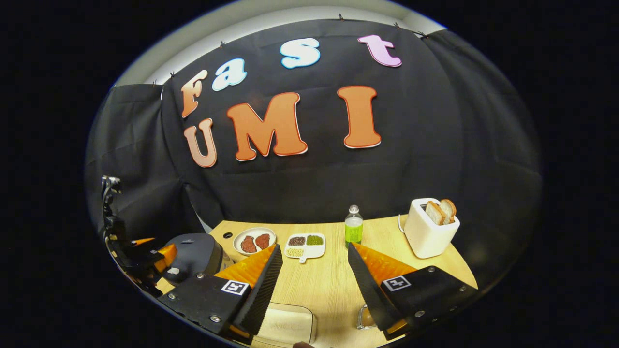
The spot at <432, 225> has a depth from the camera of 33.3 centimetres.
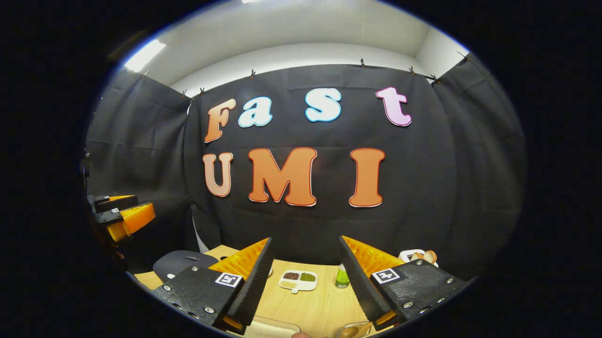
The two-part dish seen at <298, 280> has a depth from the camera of 49.8 centimetres.
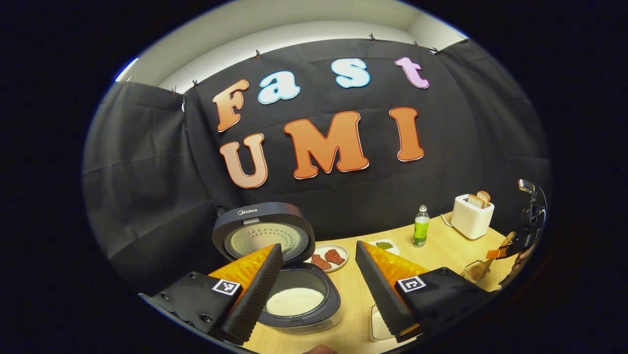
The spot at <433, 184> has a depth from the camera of 62.0 centimetres.
